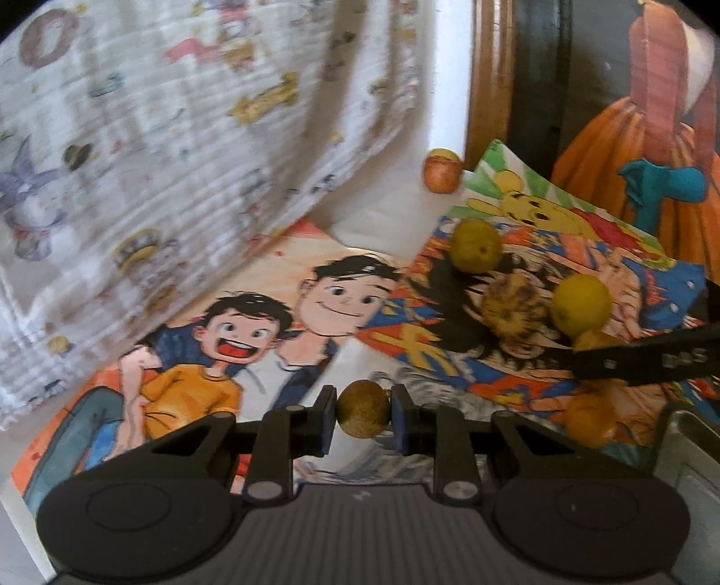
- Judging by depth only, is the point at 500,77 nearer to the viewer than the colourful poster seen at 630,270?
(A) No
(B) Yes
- A
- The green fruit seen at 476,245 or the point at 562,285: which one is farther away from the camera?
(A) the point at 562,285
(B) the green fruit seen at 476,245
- B
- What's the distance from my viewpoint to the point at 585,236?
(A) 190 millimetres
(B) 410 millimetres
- B
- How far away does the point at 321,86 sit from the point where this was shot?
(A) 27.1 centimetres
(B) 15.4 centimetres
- A
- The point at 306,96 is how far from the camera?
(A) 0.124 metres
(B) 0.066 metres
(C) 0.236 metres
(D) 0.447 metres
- C
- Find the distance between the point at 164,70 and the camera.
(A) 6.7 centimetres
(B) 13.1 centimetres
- B
